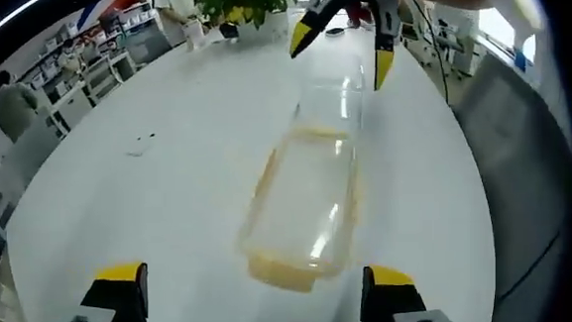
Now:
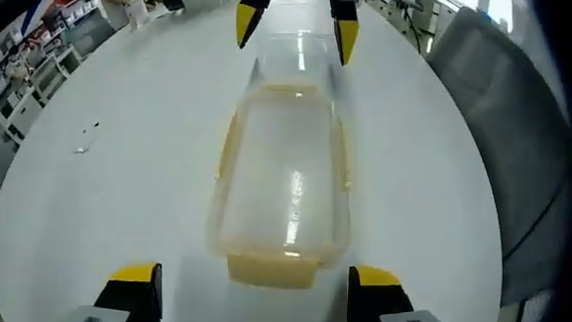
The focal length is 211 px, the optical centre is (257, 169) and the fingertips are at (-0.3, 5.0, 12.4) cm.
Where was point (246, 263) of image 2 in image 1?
[264, 266]
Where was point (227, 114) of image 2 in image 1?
[269, 144]
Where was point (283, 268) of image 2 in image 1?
[291, 274]
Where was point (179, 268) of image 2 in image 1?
[207, 268]
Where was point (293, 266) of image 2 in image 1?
[300, 272]
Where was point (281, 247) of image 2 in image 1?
[293, 257]
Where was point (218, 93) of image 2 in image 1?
[264, 127]
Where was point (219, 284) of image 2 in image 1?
[240, 285]
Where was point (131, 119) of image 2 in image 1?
[184, 136]
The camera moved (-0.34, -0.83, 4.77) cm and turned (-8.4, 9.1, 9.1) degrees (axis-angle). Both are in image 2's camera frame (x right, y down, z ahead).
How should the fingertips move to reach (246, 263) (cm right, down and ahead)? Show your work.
Match in image 1: (264, 266)
Lens distortion: small
With the camera's turn undone = (264, 266) rotated by (8.4, -9.1, -9.1) degrees = (243, 231)
Shift in y = 231 - 263 = -32 px
Pixels from centre = 231 - 169 = 62 px
Depth = (focal length · move down - pixels from centre · move ahead) / shift = (211 · (-0.83) - 62 · 4.77) / (-32) = (-175.13 - 295.74) / (-32) = -470.87 / (-32) = 14.7 cm
Right of the camera ≈ -0.8 cm
Down from the camera ≈ 7.0 cm
From the fingertips = (right, down, depth) - fingertips = (-0.8, 7.0, 14.7) - (-0.3, 5.0, 12.4) = (-0.5, 2.0, 2.3) cm
Between the fingers? no
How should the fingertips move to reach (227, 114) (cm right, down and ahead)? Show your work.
Match in image 1: (269, 144)
Lens distortion: small
With the camera's turn undone = (269, 144) rotated by (8.4, -9.1, -9.1) degrees = (229, 113)
Shift in x = 229 - 227 = 2 px, too small to triangulate
Depth ≈ 23.5 cm
Right of the camera ≈ -3.4 cm
Down from the camera ≈ -6.4 cm
From the fingertips = (right, down, depth) - fingertips = (-3.4, -6.4, 23.5) - (-0.3, 5.0, 12.4) = (-3.1, -11.4, 11.1) cm
Between the fingers? no
